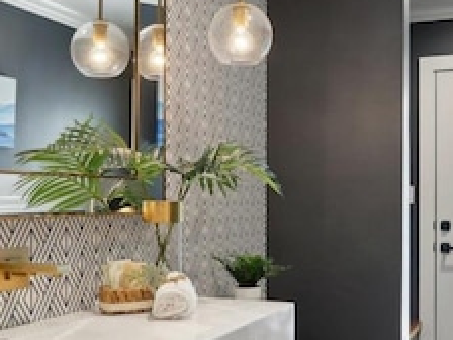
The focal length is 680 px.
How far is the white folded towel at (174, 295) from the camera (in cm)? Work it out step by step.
Edges: (174, 271), (174, 319)
True size ≈ 13.3 cm
Size in the image = 319 - 271 = 48 px
Depth = focal length * true size / size in the image = 680 * 13.3 / 48 = 188.4 cm
